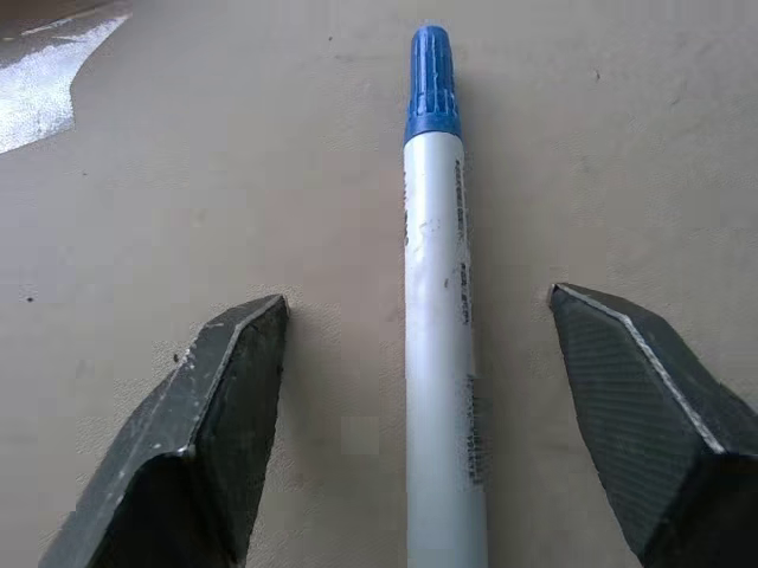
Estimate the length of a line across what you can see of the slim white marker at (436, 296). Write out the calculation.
True size ~ 1.3 cm
Edge pixels: (406, 297), (471, 296)
Size in the image = sqrt((471 - 406)**2 + (297 - 296)**2) = 65 px
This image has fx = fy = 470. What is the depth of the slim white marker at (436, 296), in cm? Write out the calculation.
Distance from the camera = focal length * true size / size in the image = 470 * 1.3 / 65 = 9.4 cm
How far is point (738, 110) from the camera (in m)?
0.119
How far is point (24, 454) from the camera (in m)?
0.099
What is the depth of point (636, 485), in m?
0.068
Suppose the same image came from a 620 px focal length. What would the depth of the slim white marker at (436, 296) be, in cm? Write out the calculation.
Distance from the camera = focal length * true size / size in the image = 620 * 1.3 / 65 = 12.4 cm
